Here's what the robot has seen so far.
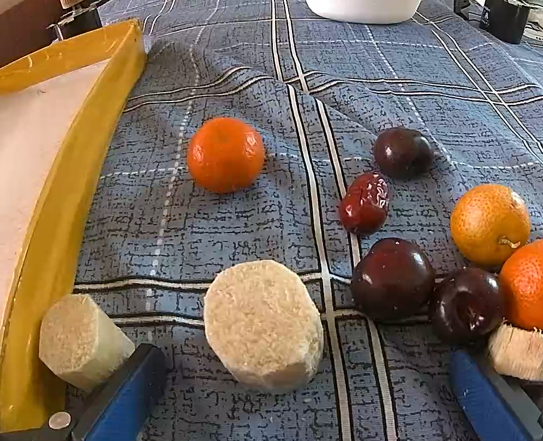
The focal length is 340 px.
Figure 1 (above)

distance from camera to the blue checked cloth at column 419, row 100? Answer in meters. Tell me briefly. Estimated at 0.195m.
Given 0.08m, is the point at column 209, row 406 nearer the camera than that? No
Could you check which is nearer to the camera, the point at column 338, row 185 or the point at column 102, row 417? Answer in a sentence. The point at column 102, row 417 is closest.
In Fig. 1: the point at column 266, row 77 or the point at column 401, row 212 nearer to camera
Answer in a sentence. It's the point at column 401, row 212.
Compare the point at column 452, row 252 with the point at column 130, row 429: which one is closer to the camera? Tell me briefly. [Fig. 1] The point at column 130, row 429.
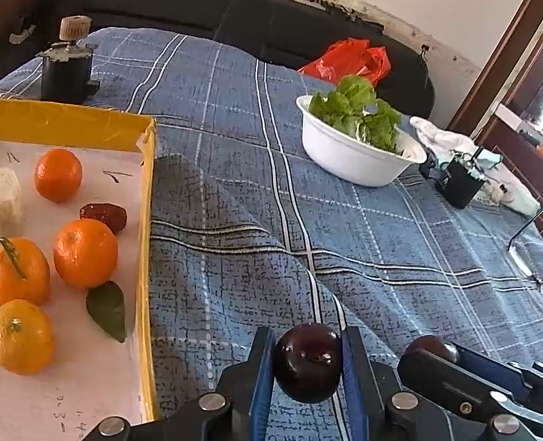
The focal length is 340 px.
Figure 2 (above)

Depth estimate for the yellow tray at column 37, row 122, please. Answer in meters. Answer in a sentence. It's 0.210m away.
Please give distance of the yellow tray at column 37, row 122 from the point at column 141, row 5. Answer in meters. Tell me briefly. Just about 1.304m.
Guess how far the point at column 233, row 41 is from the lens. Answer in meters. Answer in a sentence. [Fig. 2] I'd estimate 1.244m.
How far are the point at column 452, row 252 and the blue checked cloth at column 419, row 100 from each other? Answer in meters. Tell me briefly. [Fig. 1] About 0.117m.
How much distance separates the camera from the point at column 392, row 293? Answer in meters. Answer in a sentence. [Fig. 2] Its depth is about 0.242m.
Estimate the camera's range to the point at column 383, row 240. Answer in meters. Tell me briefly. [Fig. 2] Somewhere near 0.287m.
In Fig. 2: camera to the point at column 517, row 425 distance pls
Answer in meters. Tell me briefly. 0.052m from the camera.
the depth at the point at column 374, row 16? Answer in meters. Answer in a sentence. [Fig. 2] That's 1.391m.
